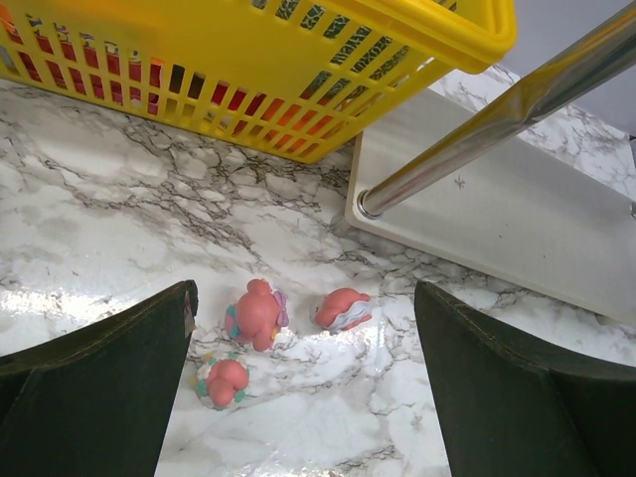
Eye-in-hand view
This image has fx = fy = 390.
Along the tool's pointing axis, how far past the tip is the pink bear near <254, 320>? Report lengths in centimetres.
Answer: ~7 centimetres
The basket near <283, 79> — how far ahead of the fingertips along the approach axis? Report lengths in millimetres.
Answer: ~193 millimetres
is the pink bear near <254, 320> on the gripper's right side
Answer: no
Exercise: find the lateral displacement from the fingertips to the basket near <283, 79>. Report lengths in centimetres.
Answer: left 2 centimetres
